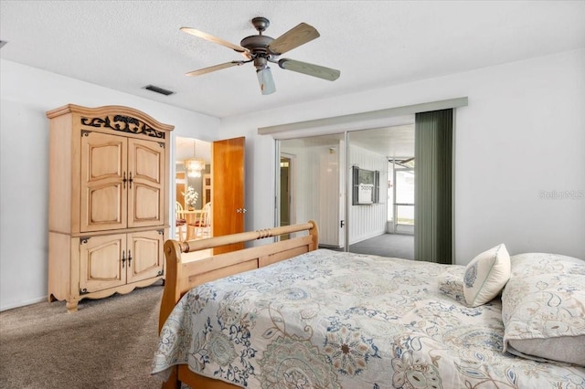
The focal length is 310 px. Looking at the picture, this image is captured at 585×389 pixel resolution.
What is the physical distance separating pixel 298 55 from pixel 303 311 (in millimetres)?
2316

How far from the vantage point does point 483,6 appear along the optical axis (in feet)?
6.90

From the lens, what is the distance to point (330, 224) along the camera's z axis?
14.8 feet

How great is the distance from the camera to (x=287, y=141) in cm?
474

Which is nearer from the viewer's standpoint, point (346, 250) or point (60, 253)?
point (60, 253)

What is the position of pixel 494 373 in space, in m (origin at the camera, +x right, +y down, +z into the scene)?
(0.61, 0.54, 0.95)

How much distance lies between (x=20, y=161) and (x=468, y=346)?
157 inches

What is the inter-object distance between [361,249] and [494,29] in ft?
9.63

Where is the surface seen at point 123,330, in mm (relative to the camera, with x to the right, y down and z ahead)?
(-1374, 1106, 2547)

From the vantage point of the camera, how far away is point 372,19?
2.25 m

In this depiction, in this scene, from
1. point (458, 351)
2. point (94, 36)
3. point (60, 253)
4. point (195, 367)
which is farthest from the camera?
point (60, 253)

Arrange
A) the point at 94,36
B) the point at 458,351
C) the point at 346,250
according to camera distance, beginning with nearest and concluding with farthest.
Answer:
the point at 458,351
the point at 94,36
the point at 346,250

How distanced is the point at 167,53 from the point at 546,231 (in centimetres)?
376

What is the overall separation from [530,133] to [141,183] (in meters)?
3.95

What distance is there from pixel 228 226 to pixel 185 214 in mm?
2747

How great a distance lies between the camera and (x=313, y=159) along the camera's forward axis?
4672 millimetres

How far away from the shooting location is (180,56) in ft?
9.34

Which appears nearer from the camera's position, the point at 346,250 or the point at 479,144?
the point at 479,144

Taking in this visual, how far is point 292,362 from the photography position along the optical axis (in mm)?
1279

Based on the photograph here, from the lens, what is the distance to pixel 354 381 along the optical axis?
3.71 feet

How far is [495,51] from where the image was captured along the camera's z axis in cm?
275

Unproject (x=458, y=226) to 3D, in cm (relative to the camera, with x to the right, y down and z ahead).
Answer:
(172, 33, 325)
